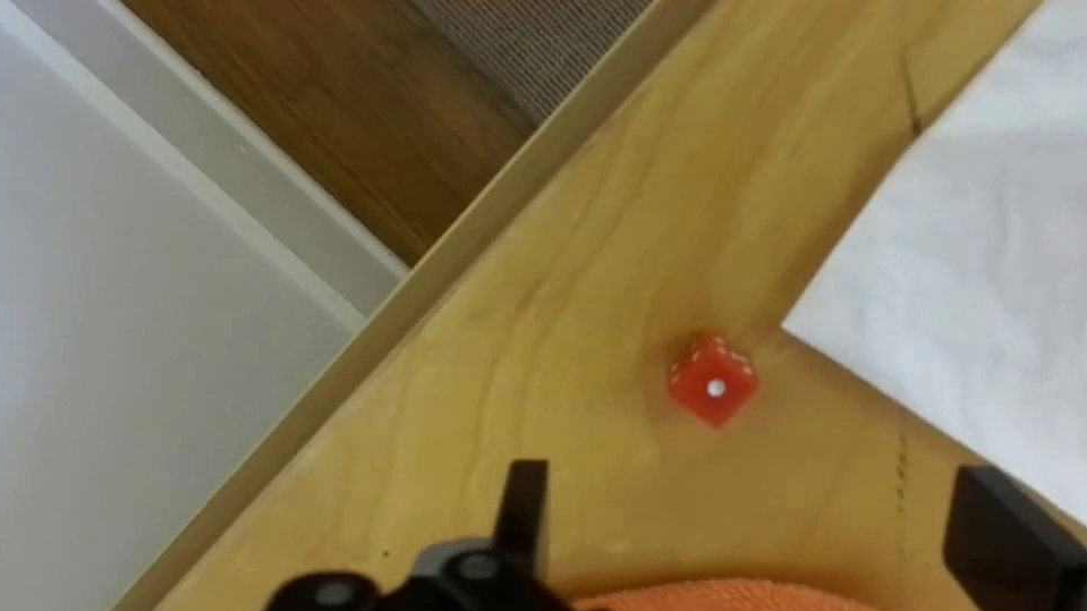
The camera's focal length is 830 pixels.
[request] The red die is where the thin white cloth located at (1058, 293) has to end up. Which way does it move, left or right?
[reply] Left.
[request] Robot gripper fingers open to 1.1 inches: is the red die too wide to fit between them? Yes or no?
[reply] No.
